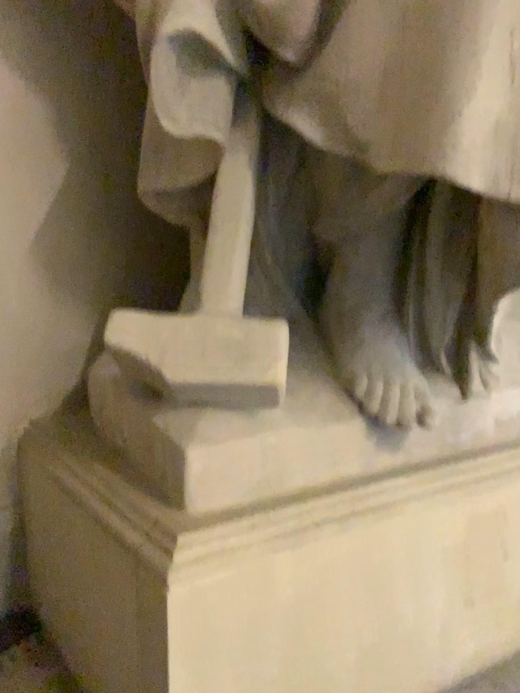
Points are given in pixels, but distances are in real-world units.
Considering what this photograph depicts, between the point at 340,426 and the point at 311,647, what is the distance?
0.43m

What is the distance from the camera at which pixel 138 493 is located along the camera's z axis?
1387 millimetres

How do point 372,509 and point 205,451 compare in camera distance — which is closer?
point 205,451

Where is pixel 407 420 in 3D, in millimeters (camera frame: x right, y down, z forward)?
(303, 151, 1413)

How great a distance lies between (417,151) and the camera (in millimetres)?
1100

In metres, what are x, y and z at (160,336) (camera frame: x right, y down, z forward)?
(-0.18, -0.02, 1.28)

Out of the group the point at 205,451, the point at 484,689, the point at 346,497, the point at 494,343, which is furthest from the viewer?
the point at 494,343

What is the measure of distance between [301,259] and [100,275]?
0.71 meters

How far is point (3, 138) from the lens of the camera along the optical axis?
1.82m

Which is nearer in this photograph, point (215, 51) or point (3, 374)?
point (215, 51)

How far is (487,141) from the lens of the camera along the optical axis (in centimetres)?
104

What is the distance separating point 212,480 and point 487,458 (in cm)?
70

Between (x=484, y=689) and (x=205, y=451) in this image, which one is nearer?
(x=205, y=451)

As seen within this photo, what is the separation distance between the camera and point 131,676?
1.30 metres

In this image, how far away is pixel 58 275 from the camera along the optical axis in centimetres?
199

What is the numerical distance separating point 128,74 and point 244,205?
96cm

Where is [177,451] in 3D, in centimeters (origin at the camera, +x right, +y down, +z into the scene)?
(-15, 19, 126)

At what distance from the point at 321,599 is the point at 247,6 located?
1.18 metres

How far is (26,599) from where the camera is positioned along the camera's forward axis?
1.91 m

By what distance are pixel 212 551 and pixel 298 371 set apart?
474mm

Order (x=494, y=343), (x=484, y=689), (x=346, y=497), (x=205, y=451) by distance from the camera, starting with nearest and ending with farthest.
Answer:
(x=205, y=451), (x=346, y=497), (x=484, y=689), (x=494, y=343)

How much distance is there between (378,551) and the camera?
54.7 inches

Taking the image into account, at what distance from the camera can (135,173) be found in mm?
2129
